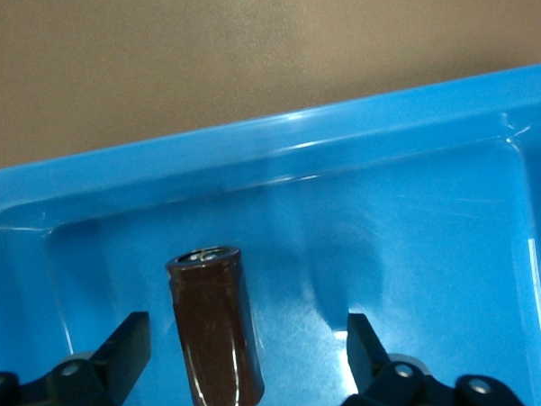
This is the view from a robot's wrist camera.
Of the two, the spot at pixel 103,178 and the spot at pixel 469,75, which one is farther back?

the spot at pixel 469,75

Of the two, the spot at pixel 223,127 and the spot at pixel 537,137, which one is farther back?

the spot at pixel 537,137

Of the two, the spot at pixel 317,332 and the spot at pixel 53,378, which one is farther back?

the spot at pixel 317,332

Any idea how far the spot at pixel 469,75 is from the spot at pixel 277,81?

around 8.5cm

how far away is the spot at pixel 277,81 from the camera in this shot

around 15.1cm

Determine the distance from the spot at pixel 53,378 to the spot at pixel 223,127.

around 9.4cm

